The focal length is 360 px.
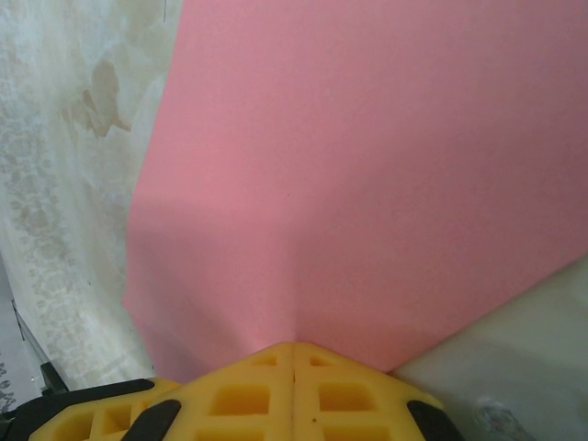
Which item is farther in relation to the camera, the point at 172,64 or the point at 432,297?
the point at 172,64

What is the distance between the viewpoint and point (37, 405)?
0.12 meters

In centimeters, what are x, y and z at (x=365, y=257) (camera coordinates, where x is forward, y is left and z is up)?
(7.2, -1.4, -0.7)

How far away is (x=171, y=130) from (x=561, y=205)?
0.329ft

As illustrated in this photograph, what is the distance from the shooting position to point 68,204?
0.21 metres

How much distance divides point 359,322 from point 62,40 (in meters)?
0.17

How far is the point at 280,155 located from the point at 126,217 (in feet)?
0.33

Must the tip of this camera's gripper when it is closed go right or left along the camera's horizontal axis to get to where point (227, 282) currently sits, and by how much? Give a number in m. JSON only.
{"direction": "left", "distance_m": 0.021}

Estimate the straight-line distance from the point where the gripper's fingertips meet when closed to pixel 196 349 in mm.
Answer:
57

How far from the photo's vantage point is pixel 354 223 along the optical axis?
2.82 inches

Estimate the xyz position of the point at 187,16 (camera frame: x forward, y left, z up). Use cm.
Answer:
(9.2, 2.7, 5.3)

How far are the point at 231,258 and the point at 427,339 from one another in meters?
0.06

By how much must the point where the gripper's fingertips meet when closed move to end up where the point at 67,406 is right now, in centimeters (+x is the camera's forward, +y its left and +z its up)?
(2.0, 7.3, -2.3)

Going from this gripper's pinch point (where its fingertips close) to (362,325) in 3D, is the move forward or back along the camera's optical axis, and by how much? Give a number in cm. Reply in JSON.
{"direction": "back", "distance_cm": 1.7}

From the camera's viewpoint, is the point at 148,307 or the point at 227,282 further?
the point at 148,307

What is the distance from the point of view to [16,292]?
49.4 centimetres

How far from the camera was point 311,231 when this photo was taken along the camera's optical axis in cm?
8.0

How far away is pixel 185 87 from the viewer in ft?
0.33

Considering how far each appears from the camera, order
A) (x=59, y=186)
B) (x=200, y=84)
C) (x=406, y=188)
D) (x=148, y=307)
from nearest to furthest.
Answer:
(x=406, y=188) < (x=200, y=84) < (x=148, y=307) < (x=59, y=186)

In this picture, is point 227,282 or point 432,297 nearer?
point 432,297

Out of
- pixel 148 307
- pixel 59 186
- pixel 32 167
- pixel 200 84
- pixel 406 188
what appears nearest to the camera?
pixel 406 188

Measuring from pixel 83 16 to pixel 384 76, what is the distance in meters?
0.13

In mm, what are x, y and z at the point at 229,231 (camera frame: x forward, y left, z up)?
(102, 18, -2)

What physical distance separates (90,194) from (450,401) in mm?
177

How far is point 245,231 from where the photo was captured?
97mm

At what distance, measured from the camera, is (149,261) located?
14.6 centimetres

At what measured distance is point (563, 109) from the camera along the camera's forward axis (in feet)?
0.15
